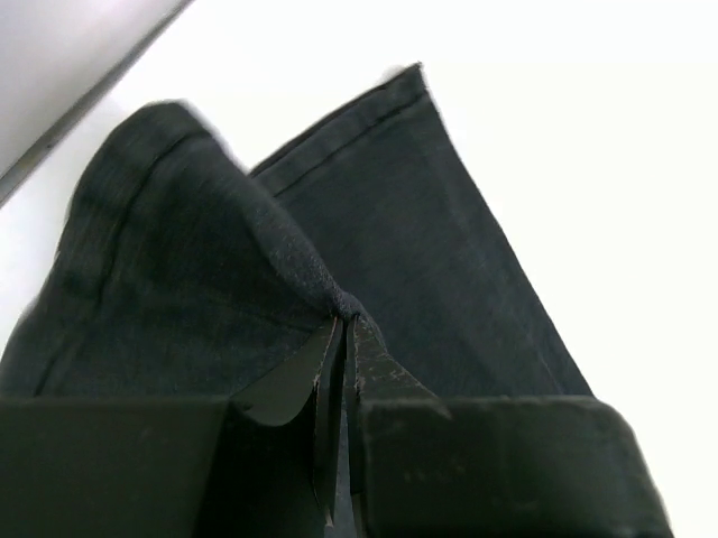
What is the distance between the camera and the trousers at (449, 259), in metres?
0.233 m.

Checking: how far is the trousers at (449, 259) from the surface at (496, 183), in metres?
0.051 m.

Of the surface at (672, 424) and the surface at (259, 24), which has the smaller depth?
The surface at (259, 24).

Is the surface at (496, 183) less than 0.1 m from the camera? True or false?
False.

